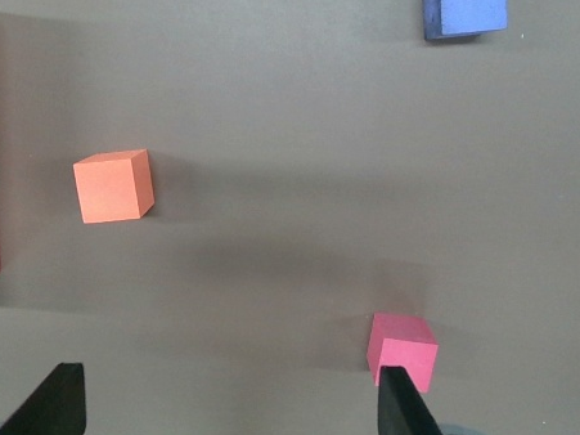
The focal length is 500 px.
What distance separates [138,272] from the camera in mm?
574

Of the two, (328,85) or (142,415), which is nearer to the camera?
(328,85)

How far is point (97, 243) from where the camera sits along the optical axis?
0.563 meters

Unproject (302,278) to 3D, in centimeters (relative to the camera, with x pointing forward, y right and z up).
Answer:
(57.8, 1.4, -6.9)

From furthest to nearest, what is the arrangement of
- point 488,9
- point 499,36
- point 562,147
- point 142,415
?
point 142,415, point 562,147, point 499,36, point 488,9

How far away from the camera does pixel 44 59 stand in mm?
503

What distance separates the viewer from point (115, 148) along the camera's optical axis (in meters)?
0.531

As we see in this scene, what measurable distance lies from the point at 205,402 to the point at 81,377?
494 millimetres

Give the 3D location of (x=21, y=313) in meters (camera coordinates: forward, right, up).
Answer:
(0.587, -0.323, -0.115)

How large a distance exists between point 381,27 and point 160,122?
0.251 meters

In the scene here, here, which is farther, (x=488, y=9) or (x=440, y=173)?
(x=440, y=173)

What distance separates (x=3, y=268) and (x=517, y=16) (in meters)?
0.628

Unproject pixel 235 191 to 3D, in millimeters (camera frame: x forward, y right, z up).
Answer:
(547, -60, 29)

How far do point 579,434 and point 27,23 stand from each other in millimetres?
796

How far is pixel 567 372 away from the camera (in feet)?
2.026

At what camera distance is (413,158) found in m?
0.540

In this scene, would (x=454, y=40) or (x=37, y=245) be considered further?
(x=37, y=245)

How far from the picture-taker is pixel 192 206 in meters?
0.552

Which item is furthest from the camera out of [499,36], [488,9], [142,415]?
[142,415]

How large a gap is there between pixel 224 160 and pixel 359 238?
17.4 centimetres

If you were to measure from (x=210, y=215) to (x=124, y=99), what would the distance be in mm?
156

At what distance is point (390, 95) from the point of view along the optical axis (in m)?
0.520

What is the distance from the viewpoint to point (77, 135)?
0.527 m
